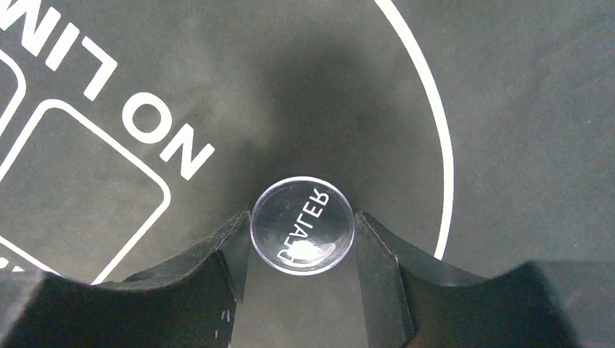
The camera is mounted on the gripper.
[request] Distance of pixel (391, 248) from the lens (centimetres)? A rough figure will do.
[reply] 9
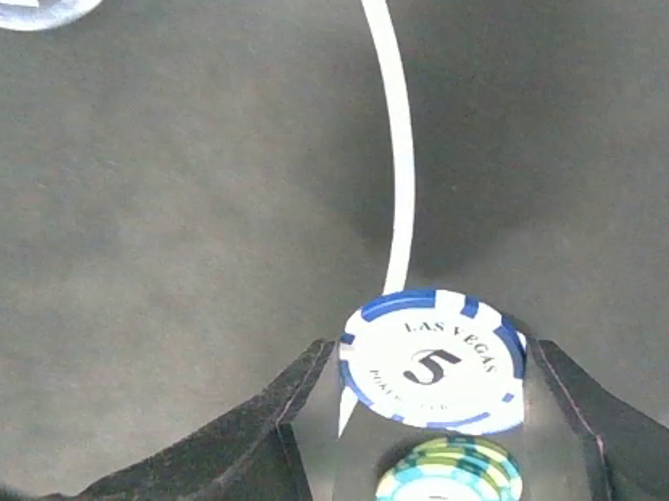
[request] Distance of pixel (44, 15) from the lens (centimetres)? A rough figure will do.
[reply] 16
